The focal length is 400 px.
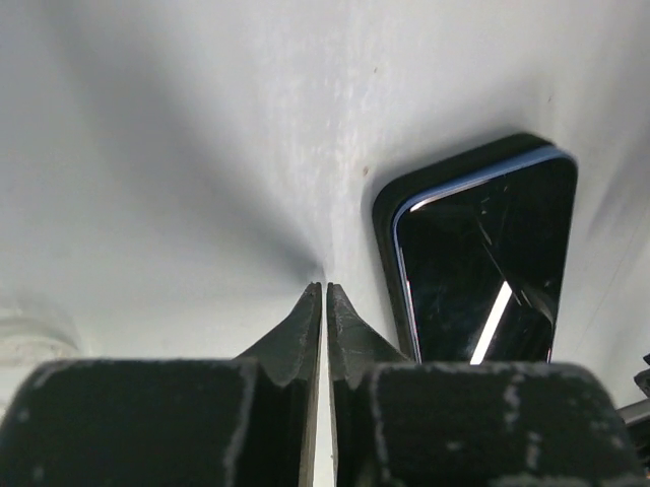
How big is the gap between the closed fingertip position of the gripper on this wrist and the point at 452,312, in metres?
0.057

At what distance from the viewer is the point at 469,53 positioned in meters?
0.127

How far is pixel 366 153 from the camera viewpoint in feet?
0.437

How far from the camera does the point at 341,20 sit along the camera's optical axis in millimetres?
110

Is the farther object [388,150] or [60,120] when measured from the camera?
[388,150]

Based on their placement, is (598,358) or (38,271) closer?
(38,271)

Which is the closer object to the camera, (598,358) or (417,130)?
(417,130)

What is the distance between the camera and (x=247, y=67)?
108mm

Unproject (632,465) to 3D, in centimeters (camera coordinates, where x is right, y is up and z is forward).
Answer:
(2.2, -1.6, 2.9)

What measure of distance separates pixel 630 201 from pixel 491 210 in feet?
0.335

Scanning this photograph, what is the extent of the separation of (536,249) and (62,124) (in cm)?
16.8

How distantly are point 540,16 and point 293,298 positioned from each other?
12.9 centimetres

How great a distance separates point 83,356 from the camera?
0.137m

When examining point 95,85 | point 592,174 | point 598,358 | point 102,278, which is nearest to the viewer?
point 95,85

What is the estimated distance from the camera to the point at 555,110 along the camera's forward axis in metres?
0.149

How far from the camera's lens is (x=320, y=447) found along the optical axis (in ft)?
0.676

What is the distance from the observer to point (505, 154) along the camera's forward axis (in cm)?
14.0

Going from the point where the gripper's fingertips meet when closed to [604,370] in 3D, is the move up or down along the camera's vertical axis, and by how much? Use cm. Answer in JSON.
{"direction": "down", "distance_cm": 7.4}

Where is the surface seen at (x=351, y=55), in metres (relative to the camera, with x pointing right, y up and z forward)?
(0.007, 0.055, 0.116)

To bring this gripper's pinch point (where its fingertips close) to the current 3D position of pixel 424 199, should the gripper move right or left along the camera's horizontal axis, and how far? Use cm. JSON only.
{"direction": "right", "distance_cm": 3.4}

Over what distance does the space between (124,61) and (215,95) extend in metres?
0.023

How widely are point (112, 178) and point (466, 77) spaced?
115mm

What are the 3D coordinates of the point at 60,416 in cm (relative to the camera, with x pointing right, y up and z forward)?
(-2.1, -1.4, 3.1)

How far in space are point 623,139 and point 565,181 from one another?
50 millimetres

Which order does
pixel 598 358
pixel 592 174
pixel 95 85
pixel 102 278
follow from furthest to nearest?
pixel 598 358
pixel 592 174
pixel 102 278
pixel 95 85

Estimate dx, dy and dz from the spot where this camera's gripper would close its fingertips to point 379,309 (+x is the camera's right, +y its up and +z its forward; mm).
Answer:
(25, -12, 22)

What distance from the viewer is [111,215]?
116 millimetres
